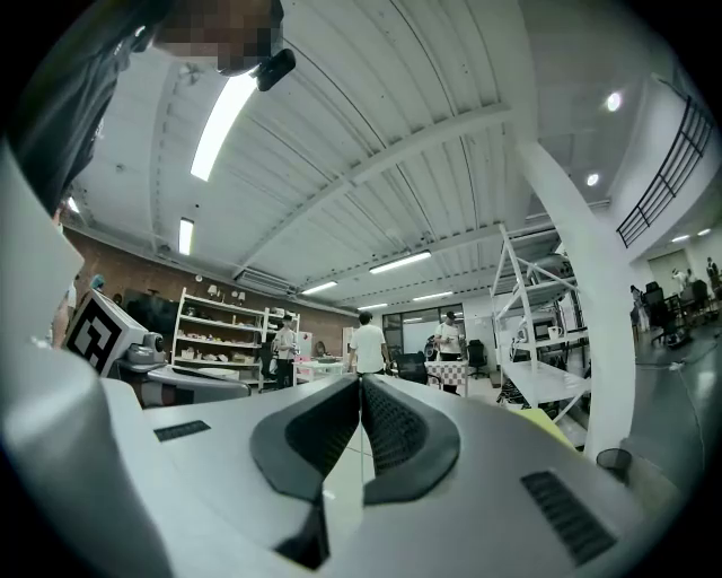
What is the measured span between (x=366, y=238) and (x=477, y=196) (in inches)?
73.72

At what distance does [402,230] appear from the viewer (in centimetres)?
271.4

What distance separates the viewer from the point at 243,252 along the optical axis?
10.255 feet

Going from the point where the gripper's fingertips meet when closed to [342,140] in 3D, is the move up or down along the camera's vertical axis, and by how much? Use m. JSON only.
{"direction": "up", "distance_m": 1.502}

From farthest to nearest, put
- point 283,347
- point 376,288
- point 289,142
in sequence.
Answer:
point 376,288 → point 283,347 → point 289,142

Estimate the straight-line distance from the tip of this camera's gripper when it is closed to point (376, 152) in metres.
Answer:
1.999

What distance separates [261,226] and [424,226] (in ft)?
8.789

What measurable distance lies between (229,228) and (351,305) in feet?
14.019

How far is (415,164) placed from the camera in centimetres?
157.2

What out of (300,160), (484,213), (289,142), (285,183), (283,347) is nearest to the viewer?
(289,142)

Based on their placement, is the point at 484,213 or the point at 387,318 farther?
the point at 387,318

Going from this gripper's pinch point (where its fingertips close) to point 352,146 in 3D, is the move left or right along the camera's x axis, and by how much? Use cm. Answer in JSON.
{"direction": "left", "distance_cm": 8.6}

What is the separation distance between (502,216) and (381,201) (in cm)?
199.5

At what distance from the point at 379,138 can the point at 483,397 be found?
4212mm

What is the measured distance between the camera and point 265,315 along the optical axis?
3.924 m

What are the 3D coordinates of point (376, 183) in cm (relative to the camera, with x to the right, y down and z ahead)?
(17.3, -127.5, 184.8)

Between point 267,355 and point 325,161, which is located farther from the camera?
point 267,355

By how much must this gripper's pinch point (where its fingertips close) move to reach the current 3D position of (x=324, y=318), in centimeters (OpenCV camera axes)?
(-133.7, 100.2, 586.2)

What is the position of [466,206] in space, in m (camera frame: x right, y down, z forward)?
(1.505, -1.203, 2.082)

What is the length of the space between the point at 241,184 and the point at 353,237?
187.7 centimetres

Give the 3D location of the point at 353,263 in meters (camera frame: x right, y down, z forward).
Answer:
(-0.184, -0.585, 3.801)

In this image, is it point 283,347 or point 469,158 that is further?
point 283,347

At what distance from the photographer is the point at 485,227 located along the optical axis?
242.0cm

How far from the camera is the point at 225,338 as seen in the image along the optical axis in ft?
11.475

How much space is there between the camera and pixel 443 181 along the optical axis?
174.3 centimetres

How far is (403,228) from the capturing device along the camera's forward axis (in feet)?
8.698

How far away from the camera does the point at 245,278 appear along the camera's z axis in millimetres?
3641
